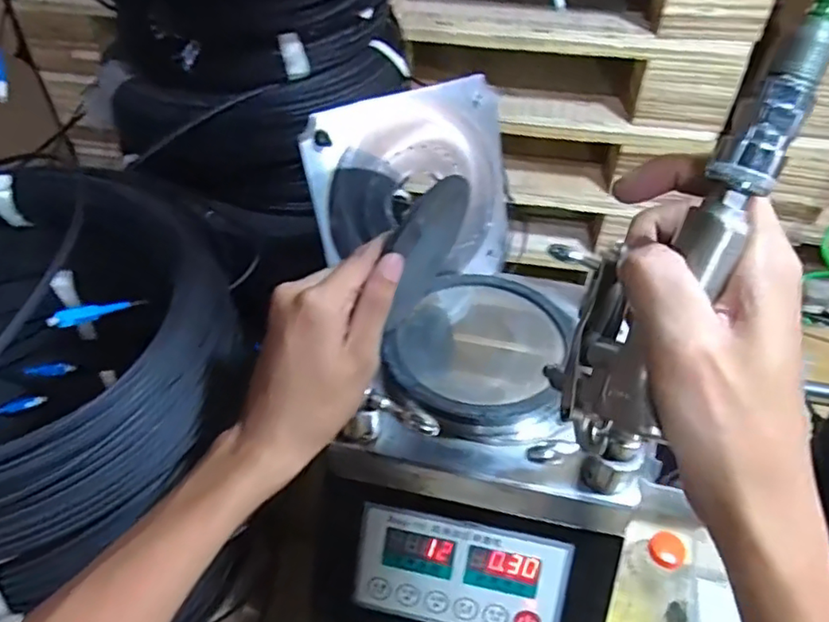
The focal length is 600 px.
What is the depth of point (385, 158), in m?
0.488
